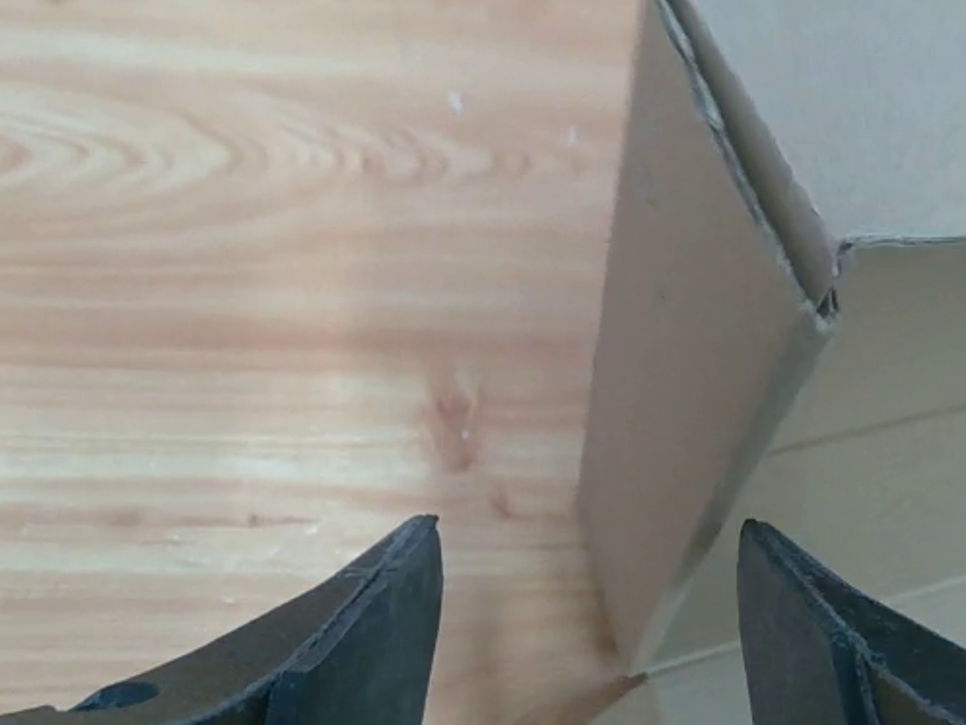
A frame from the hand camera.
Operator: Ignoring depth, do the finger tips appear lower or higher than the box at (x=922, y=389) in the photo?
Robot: lower
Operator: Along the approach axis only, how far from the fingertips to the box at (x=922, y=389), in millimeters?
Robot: 102
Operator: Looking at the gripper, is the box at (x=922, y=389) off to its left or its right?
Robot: right
